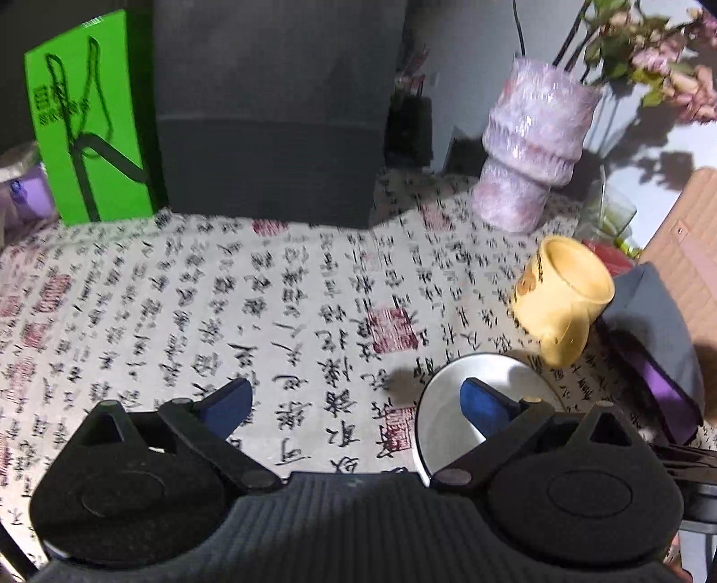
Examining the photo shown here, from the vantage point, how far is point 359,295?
328 millimetres

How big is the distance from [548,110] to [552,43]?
0.70 meters

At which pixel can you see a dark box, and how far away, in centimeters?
(274,112), 29.2 centimeters

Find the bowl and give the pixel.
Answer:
[447, 431]

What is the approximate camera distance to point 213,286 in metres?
0.31

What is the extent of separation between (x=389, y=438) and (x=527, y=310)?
0.640 feet

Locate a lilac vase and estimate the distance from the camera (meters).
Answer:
(533, 143), 0.337 meters

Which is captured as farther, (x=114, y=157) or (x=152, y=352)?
(x=114, y=157)

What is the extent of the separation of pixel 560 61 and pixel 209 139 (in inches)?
16.25

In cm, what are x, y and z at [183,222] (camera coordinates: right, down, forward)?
(-21.9, -9.6, 37.6)

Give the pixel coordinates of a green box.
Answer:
(90, 121)

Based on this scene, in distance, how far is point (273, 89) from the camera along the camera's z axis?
0.27 m

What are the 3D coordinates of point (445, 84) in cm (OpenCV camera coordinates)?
(43.1, -104.3, 135.6)

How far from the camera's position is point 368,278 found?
0.35m

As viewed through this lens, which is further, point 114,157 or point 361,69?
point 114,157

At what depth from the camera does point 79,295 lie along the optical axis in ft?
0.91

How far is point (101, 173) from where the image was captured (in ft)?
1.03

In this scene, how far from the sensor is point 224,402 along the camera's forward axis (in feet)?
0.38

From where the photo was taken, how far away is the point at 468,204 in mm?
479

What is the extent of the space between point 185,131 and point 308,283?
22.2 centimetres

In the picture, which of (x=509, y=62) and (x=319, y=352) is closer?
(x=319, y=352)
